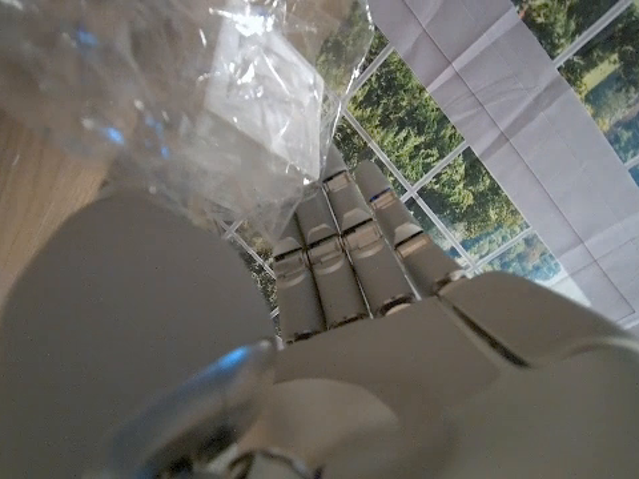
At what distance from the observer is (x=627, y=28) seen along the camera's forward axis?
1.491ft

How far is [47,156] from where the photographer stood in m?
0.151

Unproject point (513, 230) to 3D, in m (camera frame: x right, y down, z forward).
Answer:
(0.365, -0.015, 0.573)

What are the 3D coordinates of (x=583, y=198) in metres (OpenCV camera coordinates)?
(0.461, -0.065, 0.536)

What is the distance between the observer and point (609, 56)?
46.6 centimetres

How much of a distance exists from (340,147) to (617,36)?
1.405ft

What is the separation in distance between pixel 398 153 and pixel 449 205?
0.134 meters

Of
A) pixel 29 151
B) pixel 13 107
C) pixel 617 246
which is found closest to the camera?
pixel 13 107

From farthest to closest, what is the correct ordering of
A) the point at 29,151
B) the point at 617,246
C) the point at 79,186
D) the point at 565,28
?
1. the point at 617,246
2. the point at 565,28
3. the point at 79,186
4. the point at 29,151

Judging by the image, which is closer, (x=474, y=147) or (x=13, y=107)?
(x=13, y=107)

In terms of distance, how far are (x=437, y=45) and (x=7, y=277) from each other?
1.944 feet

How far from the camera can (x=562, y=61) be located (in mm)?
477

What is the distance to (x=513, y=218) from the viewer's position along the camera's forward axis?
0.565 metres

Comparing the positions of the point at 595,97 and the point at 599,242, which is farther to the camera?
the point at 599,242

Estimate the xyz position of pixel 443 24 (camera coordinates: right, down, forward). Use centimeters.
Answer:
(19.6, -31.2, 48.2)

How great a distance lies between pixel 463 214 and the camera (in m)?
0.575

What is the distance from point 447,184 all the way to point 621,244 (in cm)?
32.3

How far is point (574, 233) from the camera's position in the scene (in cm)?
55.9

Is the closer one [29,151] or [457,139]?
[29,151]

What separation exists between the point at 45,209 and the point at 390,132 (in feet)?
1.627

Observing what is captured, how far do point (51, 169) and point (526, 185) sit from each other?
0.645 meters

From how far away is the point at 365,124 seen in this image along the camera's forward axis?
0.543 metres

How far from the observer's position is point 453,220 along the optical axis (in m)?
0.581
